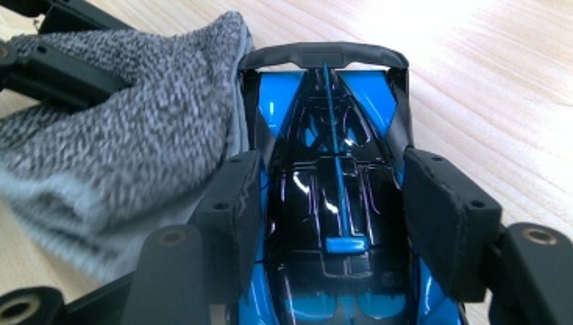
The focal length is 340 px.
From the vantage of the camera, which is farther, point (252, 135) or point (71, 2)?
point (71, 2)

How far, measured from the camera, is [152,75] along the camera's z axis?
0.12m

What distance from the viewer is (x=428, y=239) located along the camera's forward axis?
0.08 metres

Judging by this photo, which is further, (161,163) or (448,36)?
(448,36)

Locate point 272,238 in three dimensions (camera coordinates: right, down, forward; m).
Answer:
(-0.003, 0.019, 0.087)

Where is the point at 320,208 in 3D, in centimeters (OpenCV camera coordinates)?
(0.9, 1.2, 8.5)

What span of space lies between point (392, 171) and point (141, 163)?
7.3 centimetres

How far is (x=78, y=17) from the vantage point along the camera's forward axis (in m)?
0.13

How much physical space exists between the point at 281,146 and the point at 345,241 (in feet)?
0.12

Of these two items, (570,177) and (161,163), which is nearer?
(161,163)

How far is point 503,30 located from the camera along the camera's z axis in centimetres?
19.6

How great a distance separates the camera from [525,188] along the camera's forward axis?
137 millimetres

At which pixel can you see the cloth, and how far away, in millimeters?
(119, 150), 103 millimeters

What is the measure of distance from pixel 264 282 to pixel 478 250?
0.160 ft

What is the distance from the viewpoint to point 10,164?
4.31 inches

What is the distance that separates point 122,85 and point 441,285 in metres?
0.12

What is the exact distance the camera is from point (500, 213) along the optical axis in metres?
0.06

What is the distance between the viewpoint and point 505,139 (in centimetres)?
15.1
